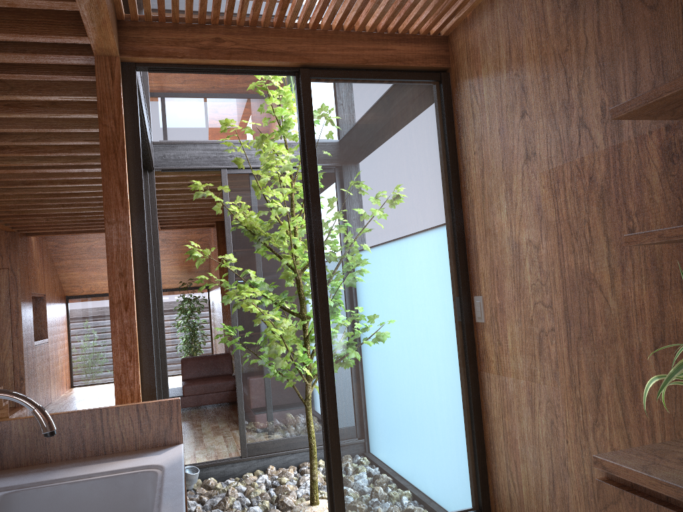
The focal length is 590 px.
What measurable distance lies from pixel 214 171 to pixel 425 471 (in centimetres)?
316

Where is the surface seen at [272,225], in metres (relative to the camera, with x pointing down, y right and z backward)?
(-0.22, -0.50, -3.73)

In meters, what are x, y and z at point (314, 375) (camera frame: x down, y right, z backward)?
(0.73, -0.23, -3.76)

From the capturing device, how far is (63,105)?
10.5 ft

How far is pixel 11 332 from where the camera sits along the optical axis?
714 centimetres

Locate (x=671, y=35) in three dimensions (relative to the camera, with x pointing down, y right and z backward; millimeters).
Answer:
(-634, 906, -1674)

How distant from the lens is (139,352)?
2.51 meters

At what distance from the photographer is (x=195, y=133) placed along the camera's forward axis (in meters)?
4.68

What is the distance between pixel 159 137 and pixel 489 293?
9.97 ft

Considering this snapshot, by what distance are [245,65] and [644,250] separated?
1.88 metres

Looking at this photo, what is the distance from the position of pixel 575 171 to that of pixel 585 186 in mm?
76

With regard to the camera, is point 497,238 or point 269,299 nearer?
point 497,238

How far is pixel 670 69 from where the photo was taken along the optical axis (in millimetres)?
1683

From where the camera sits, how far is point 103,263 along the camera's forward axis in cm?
957

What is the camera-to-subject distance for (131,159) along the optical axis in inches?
101

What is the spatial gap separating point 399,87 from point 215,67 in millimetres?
887

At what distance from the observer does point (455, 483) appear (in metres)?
2.84

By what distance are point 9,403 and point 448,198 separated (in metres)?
6.49

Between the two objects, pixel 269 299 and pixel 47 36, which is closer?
pixel 47 36

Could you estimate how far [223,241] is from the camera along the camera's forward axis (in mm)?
7937

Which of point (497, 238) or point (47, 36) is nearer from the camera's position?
point (47, 36)

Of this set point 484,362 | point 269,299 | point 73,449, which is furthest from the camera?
point 269,299

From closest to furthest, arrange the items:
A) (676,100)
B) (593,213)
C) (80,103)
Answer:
(676,100), (593,213), (80,103)
